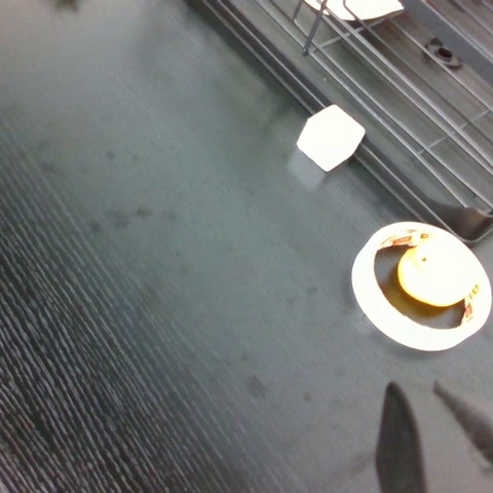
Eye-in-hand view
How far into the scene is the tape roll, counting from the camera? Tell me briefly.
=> Maybe 43.1 cm.
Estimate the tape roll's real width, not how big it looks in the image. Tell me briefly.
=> Around 9.1 cm across.
